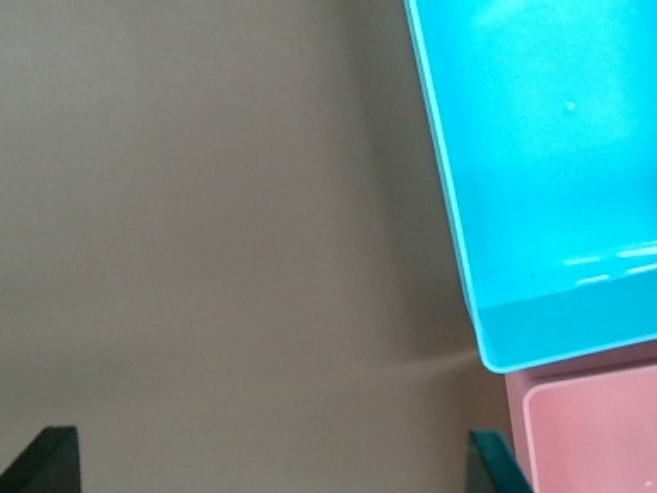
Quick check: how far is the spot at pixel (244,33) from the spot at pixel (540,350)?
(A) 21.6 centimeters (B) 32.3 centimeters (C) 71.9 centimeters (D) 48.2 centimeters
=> (B)
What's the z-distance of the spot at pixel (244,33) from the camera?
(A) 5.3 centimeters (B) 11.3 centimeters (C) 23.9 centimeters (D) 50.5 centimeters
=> (D)
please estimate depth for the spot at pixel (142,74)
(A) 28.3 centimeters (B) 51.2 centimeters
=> (B)
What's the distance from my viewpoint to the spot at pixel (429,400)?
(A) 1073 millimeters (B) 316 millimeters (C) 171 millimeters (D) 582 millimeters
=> (D)
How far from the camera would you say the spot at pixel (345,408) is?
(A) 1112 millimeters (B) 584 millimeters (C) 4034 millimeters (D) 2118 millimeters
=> (B)
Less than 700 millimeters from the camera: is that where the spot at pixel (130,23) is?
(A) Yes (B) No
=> (A)
